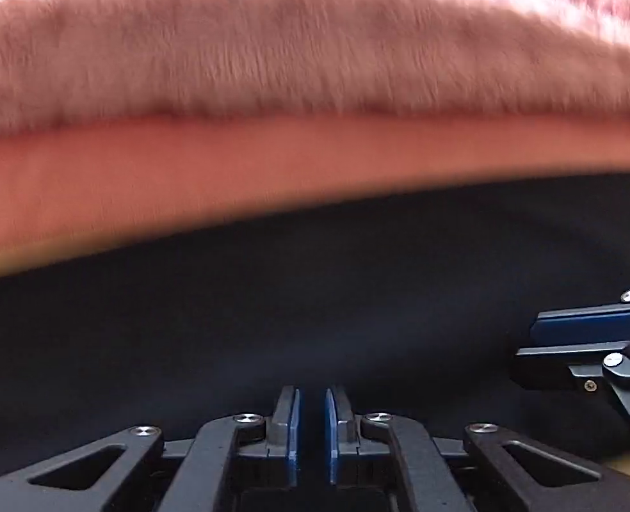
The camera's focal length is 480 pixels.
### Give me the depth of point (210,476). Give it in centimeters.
7.4 cm

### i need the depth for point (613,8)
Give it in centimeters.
69.8 cm

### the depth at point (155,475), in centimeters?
7.9 cm

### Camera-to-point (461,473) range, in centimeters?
8.5 cm

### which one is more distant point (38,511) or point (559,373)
point (559,373)

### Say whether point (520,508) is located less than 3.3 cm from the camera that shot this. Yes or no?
no

